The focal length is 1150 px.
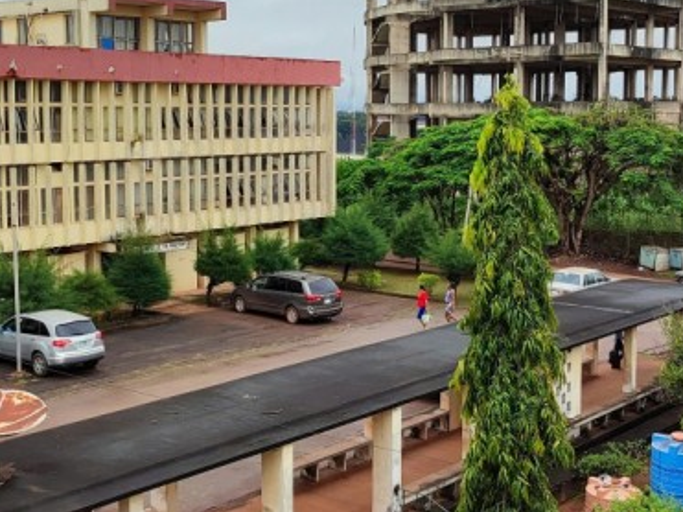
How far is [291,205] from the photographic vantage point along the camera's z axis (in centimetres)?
4395

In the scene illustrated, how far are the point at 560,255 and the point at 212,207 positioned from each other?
1679 centimetres

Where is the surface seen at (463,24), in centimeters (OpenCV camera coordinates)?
(781, -1488, 7349)

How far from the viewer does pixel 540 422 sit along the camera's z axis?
1073 cm

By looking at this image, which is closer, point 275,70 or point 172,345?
point 172,345

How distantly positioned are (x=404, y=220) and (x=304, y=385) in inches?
1058

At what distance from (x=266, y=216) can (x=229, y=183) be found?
7.36 ft

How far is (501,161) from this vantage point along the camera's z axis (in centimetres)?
1071

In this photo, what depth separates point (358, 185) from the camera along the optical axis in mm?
50674

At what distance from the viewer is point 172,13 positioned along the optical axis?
148 ft

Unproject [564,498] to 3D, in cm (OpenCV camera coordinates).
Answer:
(396, 430, 2061)

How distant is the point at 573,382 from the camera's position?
920 inches

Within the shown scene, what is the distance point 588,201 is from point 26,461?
122 feet

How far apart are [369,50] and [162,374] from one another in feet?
173

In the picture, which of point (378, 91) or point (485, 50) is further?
point (378, 91)

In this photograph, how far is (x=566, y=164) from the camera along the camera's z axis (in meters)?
49.1

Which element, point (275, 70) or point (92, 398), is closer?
point (92, 398)

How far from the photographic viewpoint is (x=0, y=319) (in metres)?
31.0

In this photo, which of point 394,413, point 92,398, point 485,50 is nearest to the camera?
point 394,413

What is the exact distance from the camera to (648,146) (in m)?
44.9

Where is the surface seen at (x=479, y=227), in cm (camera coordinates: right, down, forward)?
(130, -27, 1080)

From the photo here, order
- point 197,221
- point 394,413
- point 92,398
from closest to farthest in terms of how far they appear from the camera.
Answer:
point 394,413
point 92,398
point 197,221

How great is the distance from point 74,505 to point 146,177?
26.2 m
